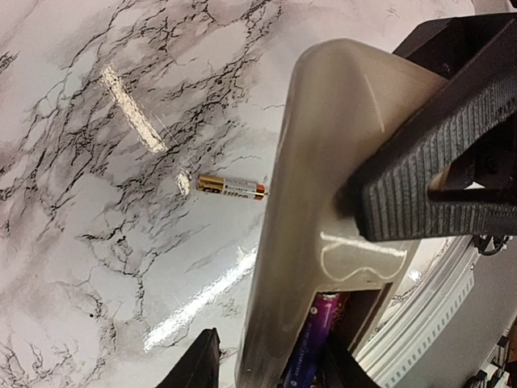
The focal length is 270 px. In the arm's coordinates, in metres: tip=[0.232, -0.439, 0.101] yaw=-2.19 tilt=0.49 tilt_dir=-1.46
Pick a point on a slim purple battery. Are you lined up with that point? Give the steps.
Slim purple battery: pixel (302, 365)
Where the gripper would land: (266, 341)
Offset right in the picture: about 0.005 m
Offset up in the picture: about 0.001 m
Picture right, in the arm's axes = (cos(yaw), sin(yaw)) = (cos(-2.19), sin(-2.19)) = (-0.580, -0.814)
Picture up, in the arm's axes = (-sin(yaw), cos(yaw)) = (0.814, -0.580)
Move = offset right * picture right + offset up * picture up = 0.005 * (-0.580, -0.814) + 0.001 * (0.814, -0.580) = (-0.002, -0.005) m
New position = tip + move = (0.232, -0.439) + (-0.002, -0.005) = (0.230, -0.444) m
Length of the move = sqrt((-0.002)^2 + (-0.005)^2) = 0.005 m
Lined up (within 0.02 m)? 0.005 < 0.02, so yes
